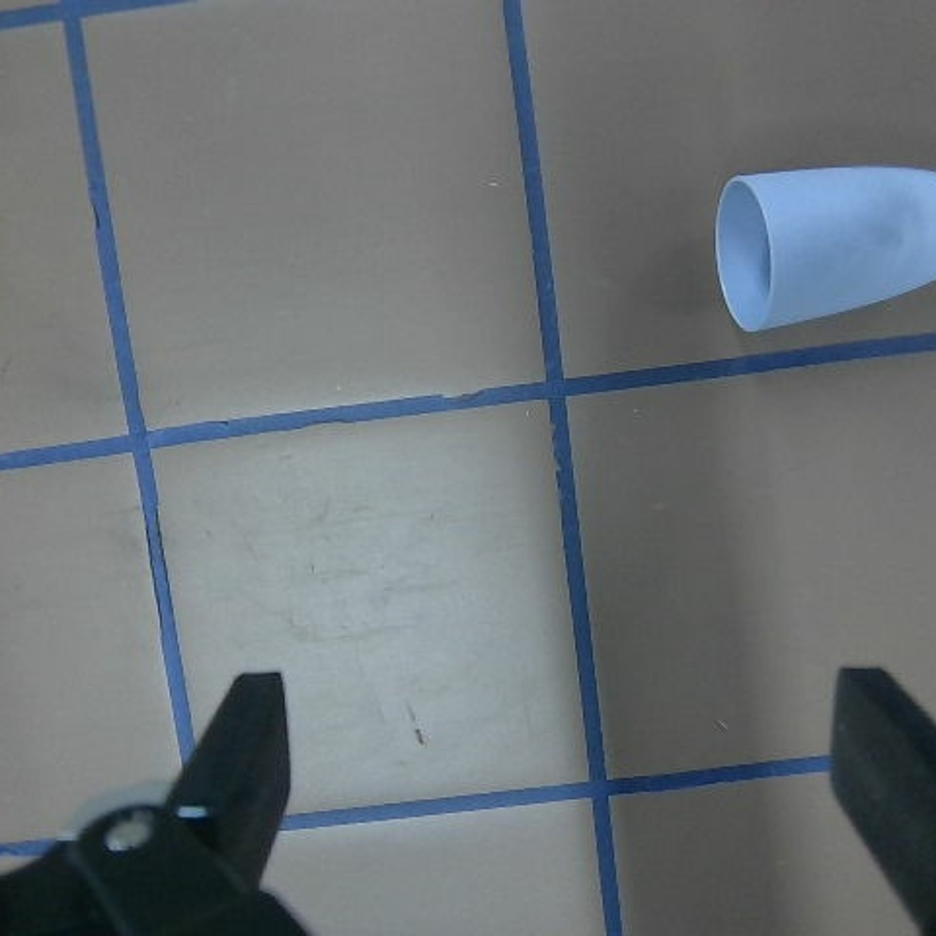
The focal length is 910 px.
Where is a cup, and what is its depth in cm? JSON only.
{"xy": [814, 242], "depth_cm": 42.6}
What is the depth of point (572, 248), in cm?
50.0
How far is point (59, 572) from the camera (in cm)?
52.4
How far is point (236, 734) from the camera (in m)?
0.12
